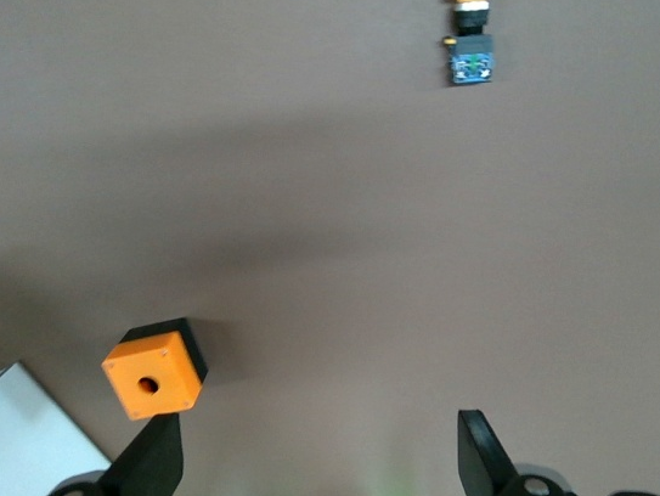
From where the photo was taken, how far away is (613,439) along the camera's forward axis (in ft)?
1.909

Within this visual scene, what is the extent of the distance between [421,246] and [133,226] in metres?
0.301

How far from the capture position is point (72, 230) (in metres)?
0.500

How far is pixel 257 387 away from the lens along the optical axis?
1.862 ft

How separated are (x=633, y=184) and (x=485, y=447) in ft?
1.466

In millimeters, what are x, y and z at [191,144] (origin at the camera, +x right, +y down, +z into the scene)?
(-134, -101, 463)

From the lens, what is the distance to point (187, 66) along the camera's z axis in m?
0.436

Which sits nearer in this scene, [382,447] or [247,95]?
[247,95]

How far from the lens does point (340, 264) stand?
50.4 centimetres

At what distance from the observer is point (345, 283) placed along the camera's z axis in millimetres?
512

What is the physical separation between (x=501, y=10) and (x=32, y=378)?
0.642 meters

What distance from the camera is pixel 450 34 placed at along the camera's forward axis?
1.370ft

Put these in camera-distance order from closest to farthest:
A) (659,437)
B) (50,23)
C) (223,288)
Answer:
(50,23), (223,288), (659,437)

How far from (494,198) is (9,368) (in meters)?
0.569

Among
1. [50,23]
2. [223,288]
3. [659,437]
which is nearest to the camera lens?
[50,23]

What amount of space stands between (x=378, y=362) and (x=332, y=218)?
185 millimetres

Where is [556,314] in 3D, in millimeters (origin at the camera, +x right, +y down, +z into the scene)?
(255, 75, 518)

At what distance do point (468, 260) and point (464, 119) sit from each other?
148 millimetres

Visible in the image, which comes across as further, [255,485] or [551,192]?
[255,485]

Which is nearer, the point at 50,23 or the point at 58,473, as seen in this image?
the point at 50,23

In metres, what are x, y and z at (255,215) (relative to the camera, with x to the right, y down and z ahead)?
(-0.076, -0.033, 0.487)

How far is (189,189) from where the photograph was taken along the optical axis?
1.573 ft

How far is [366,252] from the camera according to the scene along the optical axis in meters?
0.498
